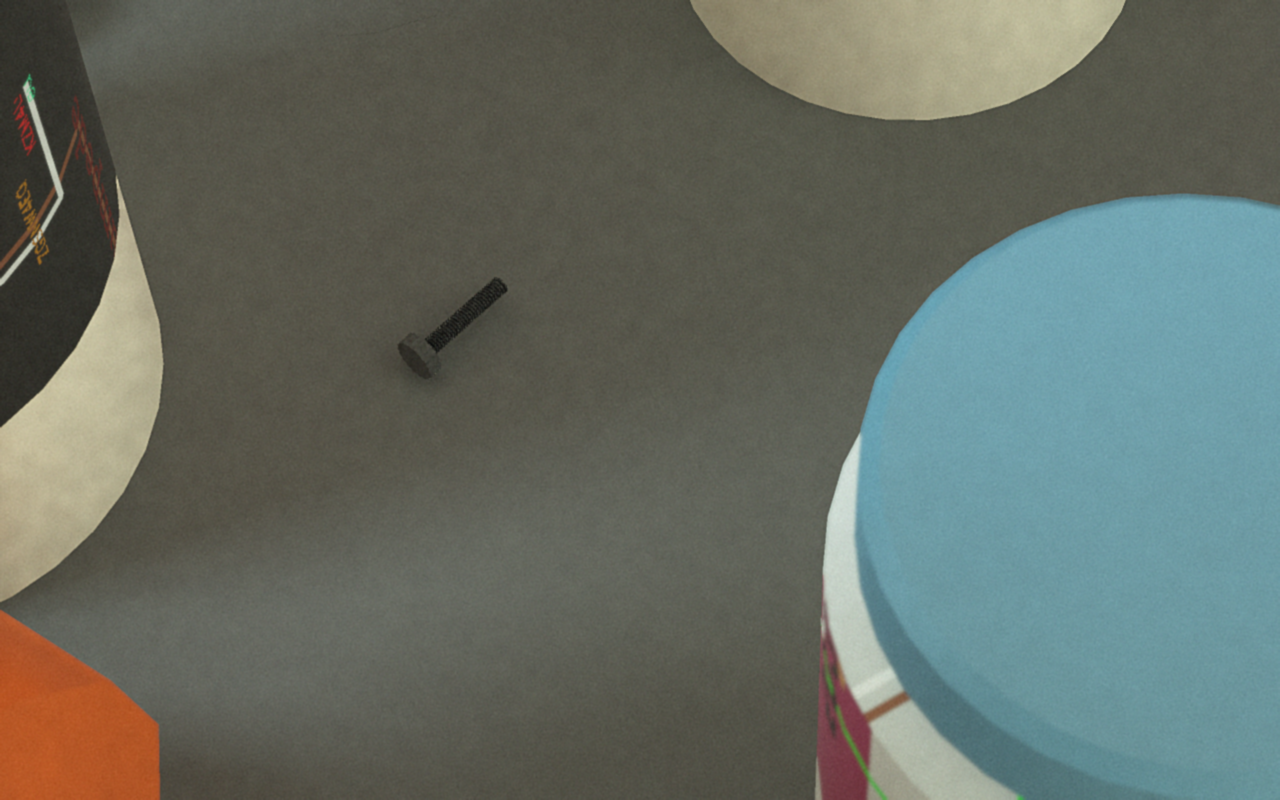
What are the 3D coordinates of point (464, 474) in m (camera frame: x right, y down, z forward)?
(-0.026, 0.011, 0.482)

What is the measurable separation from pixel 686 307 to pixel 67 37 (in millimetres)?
114

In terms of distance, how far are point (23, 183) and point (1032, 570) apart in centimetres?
17.1

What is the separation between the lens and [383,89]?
519 mm

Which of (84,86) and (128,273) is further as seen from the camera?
(128,273)

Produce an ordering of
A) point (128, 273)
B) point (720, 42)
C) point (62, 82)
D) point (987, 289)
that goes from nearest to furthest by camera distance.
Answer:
point (987, 289), point (62, 82), point (128, 273), point (720, 42)

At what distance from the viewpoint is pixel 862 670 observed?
0.31 m

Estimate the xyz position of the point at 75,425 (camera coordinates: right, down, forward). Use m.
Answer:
(-0.080, 0.004, 0.458)

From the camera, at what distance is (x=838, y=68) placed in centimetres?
50.5

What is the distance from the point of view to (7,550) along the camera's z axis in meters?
0.46

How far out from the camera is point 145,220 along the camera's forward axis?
19.97 inches

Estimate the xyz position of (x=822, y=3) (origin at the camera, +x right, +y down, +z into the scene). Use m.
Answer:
(0.028, -0.060, 0.493)

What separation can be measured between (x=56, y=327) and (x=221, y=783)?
6.9 centimetres

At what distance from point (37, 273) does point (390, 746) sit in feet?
0.28

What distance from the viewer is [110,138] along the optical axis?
51.6 cm

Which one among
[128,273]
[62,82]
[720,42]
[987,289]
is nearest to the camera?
[987,289]

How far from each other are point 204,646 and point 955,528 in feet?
0.64

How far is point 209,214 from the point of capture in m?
0.51

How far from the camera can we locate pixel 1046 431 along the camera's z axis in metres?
0.30

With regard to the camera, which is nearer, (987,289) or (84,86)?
(987,289)

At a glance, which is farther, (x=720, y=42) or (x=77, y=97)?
(x=720, y=42)

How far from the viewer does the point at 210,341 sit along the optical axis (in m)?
0.49

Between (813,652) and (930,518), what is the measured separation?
0.546 ft
